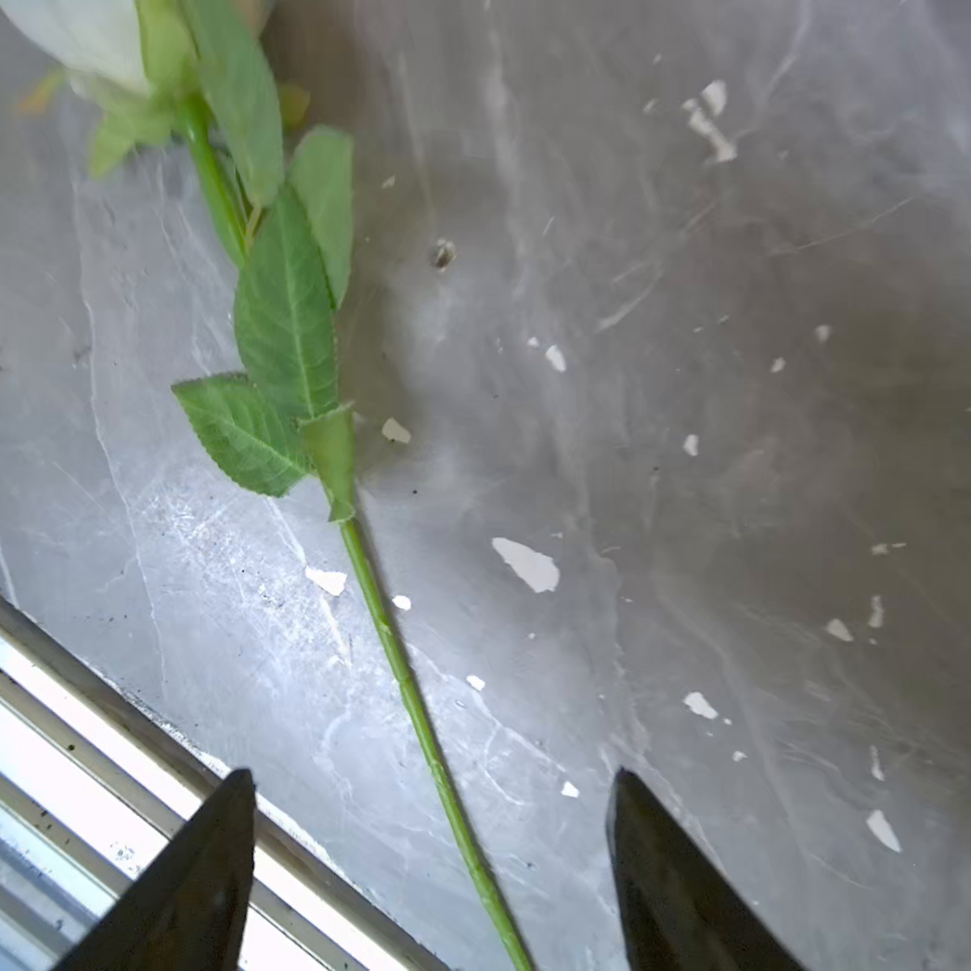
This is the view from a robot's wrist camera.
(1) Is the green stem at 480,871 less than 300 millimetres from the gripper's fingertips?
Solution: yes
